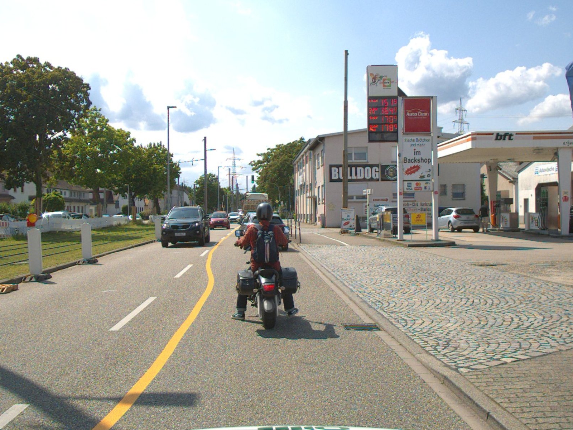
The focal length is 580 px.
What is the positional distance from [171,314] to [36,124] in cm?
3256

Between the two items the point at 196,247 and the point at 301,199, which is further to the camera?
the point at 301,199

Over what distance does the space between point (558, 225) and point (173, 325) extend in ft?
88.8

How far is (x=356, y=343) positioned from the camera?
22.9 ft

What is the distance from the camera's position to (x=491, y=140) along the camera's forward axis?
28398mm

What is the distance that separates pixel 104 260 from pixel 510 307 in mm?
13792

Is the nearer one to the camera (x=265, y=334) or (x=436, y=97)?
(x=265, y=334)

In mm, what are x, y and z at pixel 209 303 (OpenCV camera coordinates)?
(-1310, 1432, 9777)

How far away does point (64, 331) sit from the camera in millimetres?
7510

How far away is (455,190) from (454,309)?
176 feet

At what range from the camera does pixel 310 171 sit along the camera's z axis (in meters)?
63.4

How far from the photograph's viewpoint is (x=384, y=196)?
49.7 m

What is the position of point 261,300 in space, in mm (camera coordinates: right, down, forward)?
(-329, 1100, 7786)

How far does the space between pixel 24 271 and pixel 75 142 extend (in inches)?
1650

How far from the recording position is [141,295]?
10624mm

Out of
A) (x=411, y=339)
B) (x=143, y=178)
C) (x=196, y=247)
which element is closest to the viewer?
(x=411, y=339)

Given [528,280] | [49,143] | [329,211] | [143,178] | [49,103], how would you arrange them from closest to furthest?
[528,280]
[49,103]
[49,143]
[329,211]
[143,178]

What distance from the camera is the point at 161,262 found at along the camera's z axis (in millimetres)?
17427

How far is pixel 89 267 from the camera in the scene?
16.4m

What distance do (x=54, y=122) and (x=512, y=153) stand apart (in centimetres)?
2925

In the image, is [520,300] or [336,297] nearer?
[520,300]

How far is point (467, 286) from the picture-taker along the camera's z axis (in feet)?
36.3

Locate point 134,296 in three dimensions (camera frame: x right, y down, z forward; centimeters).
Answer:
(-279, 142, 1054)
